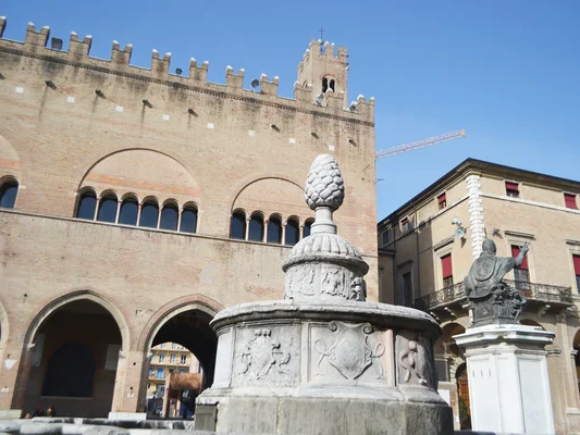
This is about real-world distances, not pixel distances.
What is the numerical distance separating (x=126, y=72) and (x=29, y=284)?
8248 mm

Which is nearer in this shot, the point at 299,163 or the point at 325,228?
the point at 325,228

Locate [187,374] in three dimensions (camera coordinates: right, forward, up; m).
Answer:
(-7.00, 35.62, -10.77)

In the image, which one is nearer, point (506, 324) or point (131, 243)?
point (506, 324)

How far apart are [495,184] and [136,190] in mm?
14668

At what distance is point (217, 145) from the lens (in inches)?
764

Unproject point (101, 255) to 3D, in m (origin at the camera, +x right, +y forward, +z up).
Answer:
(-6.04, 16.77, -1.20)

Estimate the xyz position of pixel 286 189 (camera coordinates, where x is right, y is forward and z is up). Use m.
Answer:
(-0.12, 19.70, 1.06)

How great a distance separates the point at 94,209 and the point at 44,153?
241 centimetres

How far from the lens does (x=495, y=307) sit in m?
7.51

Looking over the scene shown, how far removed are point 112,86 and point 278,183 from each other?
6919 millimetres

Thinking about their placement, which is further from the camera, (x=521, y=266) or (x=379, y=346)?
(x=521, y=266)

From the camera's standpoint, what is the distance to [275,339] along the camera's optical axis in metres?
5.15

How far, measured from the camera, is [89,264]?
54.3 ft

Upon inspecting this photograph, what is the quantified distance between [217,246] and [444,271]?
417 inches

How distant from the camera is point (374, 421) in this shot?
4.63 metres

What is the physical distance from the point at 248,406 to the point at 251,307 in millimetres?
953

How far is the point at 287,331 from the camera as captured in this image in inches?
202

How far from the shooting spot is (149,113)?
62.2ft

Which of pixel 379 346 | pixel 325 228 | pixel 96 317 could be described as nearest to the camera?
pixel 379 346

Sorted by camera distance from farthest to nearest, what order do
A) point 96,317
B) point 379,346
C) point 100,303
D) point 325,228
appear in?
1. point 96,317
2. point 100,303
3. point 325,228
4. point 379,346

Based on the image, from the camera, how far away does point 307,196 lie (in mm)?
7543

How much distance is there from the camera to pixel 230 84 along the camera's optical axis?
66.8ft
